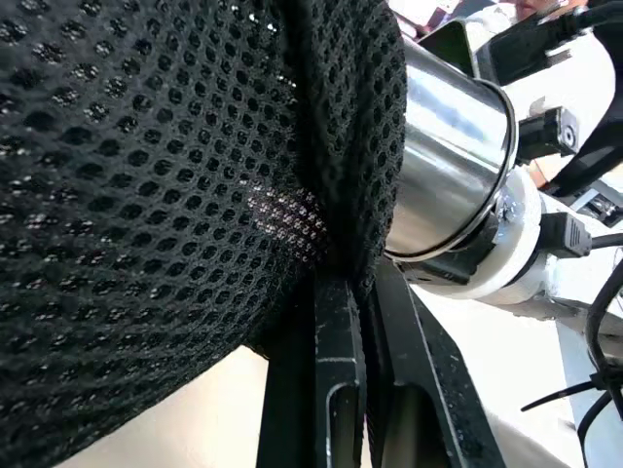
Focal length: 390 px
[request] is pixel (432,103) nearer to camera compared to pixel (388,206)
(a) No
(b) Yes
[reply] (a) No
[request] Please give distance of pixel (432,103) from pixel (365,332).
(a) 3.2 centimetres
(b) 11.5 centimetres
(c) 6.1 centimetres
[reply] (c) 6.1 centimetres
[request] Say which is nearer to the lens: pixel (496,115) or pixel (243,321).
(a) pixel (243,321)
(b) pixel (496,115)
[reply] (a) pixel (243,321)
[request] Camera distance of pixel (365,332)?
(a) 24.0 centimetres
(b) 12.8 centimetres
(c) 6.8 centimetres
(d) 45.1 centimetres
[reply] (c) 6.8 centimetres
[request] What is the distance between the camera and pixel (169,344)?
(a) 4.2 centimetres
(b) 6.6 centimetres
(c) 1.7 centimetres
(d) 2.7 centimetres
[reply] (b) 6.6 centimetres
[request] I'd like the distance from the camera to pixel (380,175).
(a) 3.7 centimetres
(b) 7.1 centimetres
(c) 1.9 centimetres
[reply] (b) 7.1 centimetres
